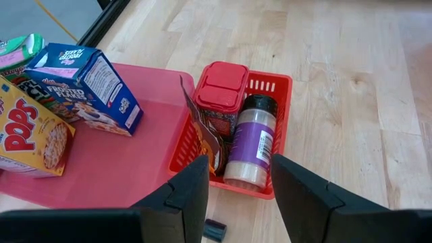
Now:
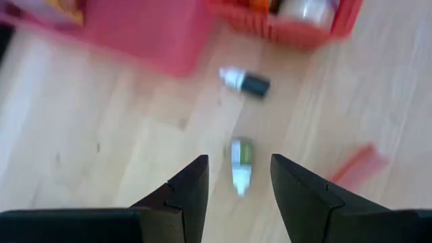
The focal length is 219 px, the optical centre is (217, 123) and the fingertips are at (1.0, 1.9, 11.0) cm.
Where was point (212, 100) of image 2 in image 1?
out of view
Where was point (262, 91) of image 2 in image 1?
[220, 238]
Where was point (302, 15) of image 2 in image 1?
[241, 178]
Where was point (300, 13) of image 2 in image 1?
[239, 176]
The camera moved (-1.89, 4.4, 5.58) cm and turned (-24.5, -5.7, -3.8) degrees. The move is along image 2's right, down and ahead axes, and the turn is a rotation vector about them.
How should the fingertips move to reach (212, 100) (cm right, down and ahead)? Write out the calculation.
Match in image 1: out of view, so can't triangulate
Depth ≈ 22.2 cm
Right of the camera = (x - centre x) * depth / focal length = (212 - 217) * 22.2 / 219 = -0.5 cm
Down from the camera = (y - centre y) * depth / focal length = (100 - 123) * 22.2 / 219 = -2.3 cm
Offset = (right, down, depth) - fingertips = (-0.5, -2.3, 22.2) - (1.0, 1.9, 11.0) = (-1.5, -4.2, 11.2) cm
If I closed now, would that point be between the fingertips? no
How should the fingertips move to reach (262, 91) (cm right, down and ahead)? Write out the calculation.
Match in image 1: (220, 238)
Lens distortion: small
Corrected for the turn = (220, 238) rotated by (24.5, 5.7, 3.8) degrees = (237, 136)
Disparity in y = 136 - 91 = 45 px
Pixels from centre = 136 - 123 = 13 px
Depth = (focal length * move down - pixels from centre * move ahead) / disparity = (219 * 4.4 - 13 * 5.58) / 45 = (963.6 - 72.54) / 45 = 891.06 / 45 = 19.8 cm
Right of the camera = (x - centre x) * depth / focal length = (262 - 217) * 19.8 / 219 = 4.1 cm
Down from the camera = (y - centre y) * depth / focal length = (91 - 123) * 19.8 / 219 = -2.9 cm
Offset = (right, down, depth) - fingertips = (4.1, -2.9, 19.8) - (1.0, 1.9, 11.0) = (3.1, -4.8, 8.8) cm
If I closed now, would that point be between the fingertips? no
